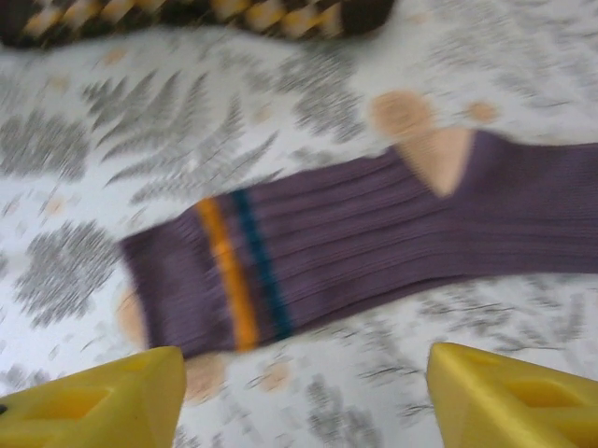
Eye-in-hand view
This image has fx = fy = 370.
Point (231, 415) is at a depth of 18 cm.
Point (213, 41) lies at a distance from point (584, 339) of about 30 cm.
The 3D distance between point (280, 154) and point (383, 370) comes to 14 cm.
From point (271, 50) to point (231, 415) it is 24 cm.
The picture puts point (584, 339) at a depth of 19 cm.
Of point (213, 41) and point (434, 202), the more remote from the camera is point (213, 41).
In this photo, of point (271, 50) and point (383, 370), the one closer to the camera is point (383, 370).
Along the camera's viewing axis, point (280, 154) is 23 cm out.
